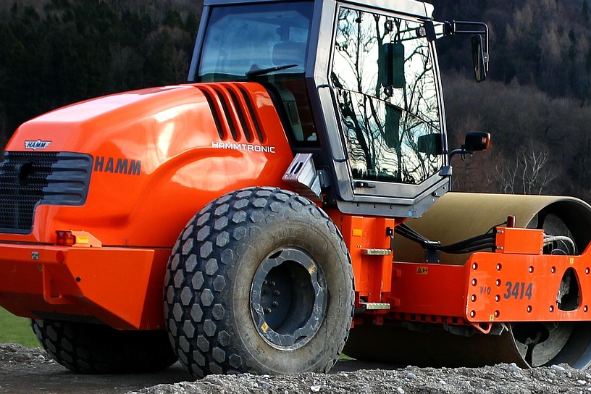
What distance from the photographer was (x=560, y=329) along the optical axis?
10.4 m

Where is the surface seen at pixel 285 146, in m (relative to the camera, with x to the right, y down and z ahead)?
(-0.07, -0.39, 8.16)

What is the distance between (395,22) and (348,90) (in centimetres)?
97

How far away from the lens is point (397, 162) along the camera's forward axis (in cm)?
885

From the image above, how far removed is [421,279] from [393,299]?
31 centimetres

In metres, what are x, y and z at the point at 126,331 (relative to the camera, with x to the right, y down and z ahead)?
(-1.39, 1.10, 8.69)

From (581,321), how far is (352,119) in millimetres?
3427

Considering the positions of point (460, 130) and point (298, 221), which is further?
point (460, 130)

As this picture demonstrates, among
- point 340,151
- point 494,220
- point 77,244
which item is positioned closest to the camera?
point 77,244

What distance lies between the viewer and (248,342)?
6.96 meters

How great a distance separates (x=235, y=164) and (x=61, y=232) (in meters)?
1.48

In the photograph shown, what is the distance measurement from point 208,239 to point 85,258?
0.79 metres

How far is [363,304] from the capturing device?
8.42m

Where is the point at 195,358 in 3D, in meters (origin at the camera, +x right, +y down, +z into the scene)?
(-0.66, 1.07, 6.97)

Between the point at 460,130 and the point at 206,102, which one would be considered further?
the point at 460,130

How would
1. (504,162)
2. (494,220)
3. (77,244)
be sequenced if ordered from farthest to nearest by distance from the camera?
(504,162) → (494,220) → (77,244)

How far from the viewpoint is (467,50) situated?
79500 mm

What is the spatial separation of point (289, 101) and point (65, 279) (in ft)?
7.91

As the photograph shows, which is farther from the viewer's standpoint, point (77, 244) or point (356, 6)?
point (356, 6)

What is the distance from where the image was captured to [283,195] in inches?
290

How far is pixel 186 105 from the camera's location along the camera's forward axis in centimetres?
752

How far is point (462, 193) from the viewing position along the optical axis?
10.5 meters

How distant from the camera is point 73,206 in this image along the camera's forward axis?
22.9 feet
